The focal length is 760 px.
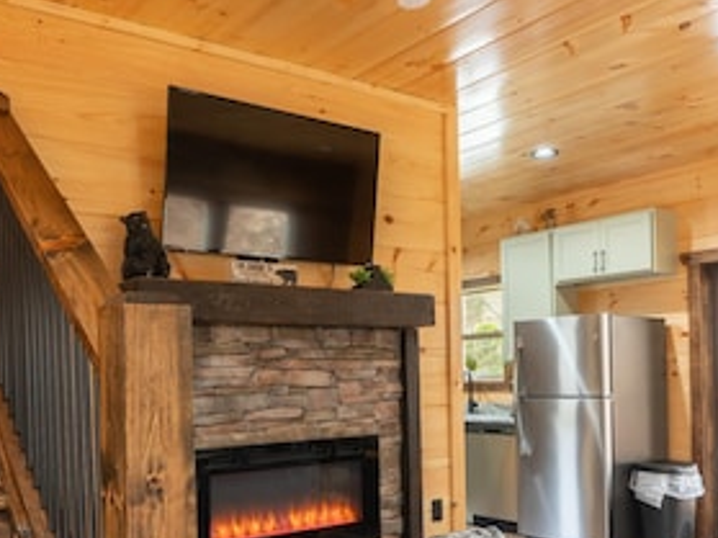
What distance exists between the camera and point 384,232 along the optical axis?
12.5ft

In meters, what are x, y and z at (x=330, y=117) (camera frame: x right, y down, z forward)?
(-0.15, -0.69, 3.69)

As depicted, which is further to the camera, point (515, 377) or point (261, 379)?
point (515, 377)

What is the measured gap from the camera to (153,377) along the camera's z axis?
1.32 meters

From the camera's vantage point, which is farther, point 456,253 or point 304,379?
point 456,253

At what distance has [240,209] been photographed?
10.4 feet

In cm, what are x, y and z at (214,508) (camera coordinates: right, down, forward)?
(-59, 98, 294)

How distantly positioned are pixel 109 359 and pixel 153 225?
180 centimetres

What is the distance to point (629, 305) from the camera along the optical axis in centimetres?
584

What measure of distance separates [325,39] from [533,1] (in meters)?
0.83

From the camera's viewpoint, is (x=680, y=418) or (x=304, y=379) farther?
(x=680, y=418)

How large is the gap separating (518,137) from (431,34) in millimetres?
1574

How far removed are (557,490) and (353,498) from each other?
230 centimetres

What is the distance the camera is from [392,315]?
3423 millimetres

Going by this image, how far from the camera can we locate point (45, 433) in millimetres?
1910

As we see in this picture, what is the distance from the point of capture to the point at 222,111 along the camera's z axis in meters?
3.12

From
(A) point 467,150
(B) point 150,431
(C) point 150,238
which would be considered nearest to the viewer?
(B) point 150,431

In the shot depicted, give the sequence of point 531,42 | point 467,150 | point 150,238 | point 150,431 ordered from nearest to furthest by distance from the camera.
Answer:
point 150,431
point 150,238
point 531,42
point 467,150

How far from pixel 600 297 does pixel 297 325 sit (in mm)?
3586

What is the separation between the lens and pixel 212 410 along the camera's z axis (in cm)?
293

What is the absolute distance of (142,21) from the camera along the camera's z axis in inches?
122

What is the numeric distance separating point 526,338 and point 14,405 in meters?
3.93

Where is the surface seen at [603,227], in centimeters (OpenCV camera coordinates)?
(172, -26, 571)
